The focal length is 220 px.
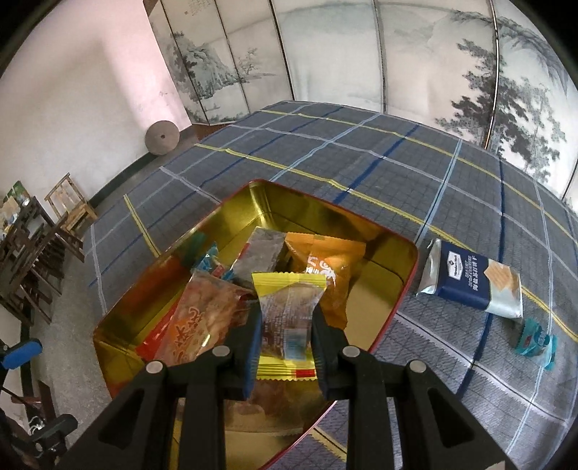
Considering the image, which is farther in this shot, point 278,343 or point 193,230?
point 193,230

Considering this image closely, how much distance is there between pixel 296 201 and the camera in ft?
0.685

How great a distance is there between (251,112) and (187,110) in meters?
0.961

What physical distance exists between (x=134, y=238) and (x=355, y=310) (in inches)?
12.84

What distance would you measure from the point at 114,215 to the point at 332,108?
0.587m

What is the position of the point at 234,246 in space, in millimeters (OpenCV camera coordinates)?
(-54, -4, 236)

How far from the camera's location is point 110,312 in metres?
0.152

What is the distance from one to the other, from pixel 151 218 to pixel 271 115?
0.416 m

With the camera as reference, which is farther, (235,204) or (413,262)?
(235,204)

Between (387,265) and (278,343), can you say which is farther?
(387,265)

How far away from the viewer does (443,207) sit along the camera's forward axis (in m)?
0.219

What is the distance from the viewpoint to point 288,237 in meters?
0.193

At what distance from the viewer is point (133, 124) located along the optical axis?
1980 millimetres

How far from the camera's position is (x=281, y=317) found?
0.107 metres

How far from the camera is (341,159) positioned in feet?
1.029

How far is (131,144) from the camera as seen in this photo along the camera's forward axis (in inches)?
82.95

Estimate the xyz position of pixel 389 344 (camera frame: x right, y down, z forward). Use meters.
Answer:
(0.081, 0.072, 0.146)
